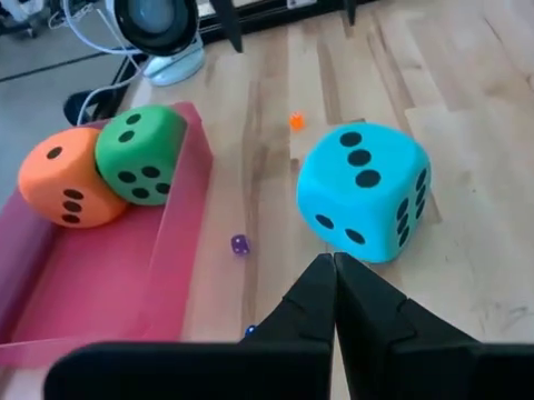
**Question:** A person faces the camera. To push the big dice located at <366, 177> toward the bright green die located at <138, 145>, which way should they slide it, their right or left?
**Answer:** right

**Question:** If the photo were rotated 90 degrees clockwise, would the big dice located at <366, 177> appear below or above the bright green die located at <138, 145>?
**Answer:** below

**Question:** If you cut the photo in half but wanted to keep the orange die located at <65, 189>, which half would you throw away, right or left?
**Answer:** right

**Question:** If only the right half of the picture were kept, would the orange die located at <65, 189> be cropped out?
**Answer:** yes

